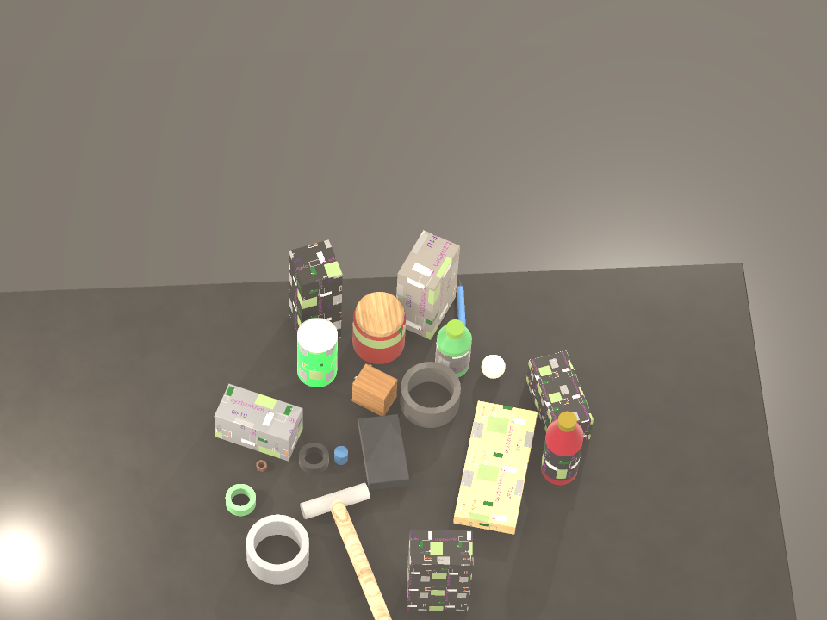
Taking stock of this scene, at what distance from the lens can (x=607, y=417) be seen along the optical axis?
458.1 centimetres

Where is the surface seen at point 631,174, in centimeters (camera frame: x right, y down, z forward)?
(46.5, -29.0, 595.0)

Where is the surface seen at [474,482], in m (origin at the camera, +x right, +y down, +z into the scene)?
(0.098, 0.278, 4.479)

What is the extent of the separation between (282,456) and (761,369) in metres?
1.521

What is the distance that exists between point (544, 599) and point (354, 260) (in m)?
1.552

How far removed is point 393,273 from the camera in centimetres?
580.1

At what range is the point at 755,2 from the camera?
6.201 metres

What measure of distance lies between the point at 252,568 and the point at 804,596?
57.94 inches

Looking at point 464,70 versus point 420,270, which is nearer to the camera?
point 420,270

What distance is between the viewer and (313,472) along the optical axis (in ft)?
14.765

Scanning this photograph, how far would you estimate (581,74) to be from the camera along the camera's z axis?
239.45 inches

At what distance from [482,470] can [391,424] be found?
0.170 m

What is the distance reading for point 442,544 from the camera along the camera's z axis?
13.989 ft

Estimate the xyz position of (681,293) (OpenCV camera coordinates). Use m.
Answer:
(0.454, -0.028, 4.710)

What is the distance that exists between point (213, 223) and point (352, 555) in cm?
158.3

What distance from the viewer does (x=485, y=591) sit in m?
4.410

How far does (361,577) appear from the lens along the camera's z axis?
4391mm

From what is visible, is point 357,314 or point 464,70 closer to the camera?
point 357,314

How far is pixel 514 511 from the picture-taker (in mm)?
4455

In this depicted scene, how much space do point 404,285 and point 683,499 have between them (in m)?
0.572

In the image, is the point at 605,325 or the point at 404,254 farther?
the point at 404,254
